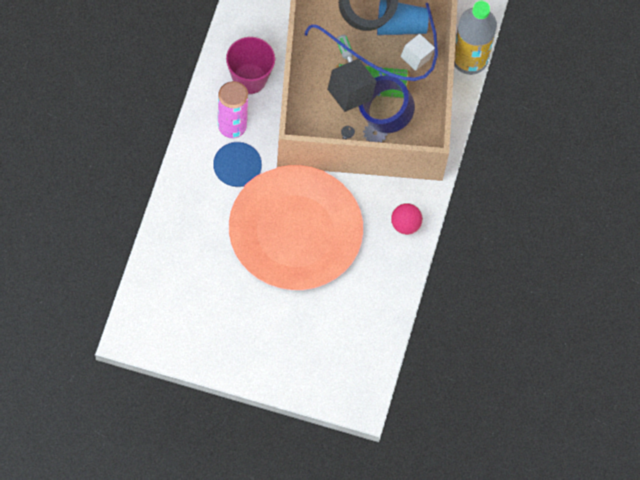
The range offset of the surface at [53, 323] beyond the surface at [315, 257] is 3 feet.
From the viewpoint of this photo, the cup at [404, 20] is 14 feet away.
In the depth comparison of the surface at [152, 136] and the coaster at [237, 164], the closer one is the coaster at [237, 164].
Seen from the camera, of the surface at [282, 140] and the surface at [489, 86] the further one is the surface at [489, 86].
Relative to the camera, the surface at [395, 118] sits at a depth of 13 feet.
